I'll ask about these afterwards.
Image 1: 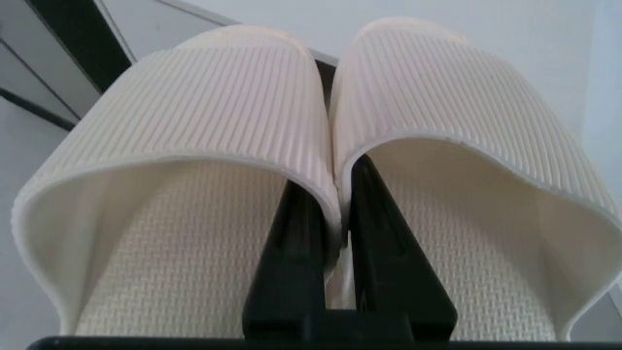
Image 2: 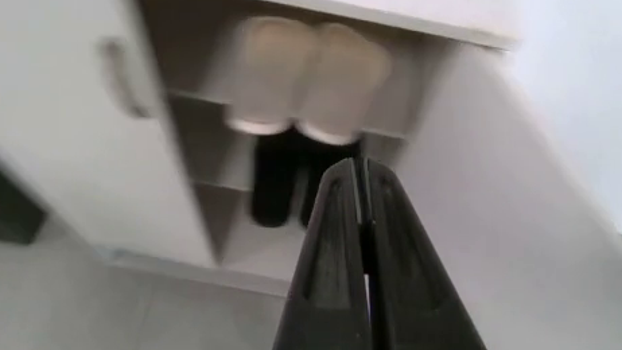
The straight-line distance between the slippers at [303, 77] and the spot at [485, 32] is 23 centimetres.
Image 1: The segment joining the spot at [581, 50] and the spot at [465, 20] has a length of 17 centimetres.
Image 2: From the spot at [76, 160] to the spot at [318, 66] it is 37 centimetres.
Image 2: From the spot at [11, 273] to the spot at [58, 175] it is 45 centimetres.
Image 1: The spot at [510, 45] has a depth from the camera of 40 centimetres.
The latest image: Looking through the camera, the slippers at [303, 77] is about 56 centimetres away.
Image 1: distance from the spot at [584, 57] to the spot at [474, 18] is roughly 16 centimetres
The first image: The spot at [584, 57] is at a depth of 41 centimetres.
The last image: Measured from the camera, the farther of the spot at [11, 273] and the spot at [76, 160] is the spot at [11, 273].
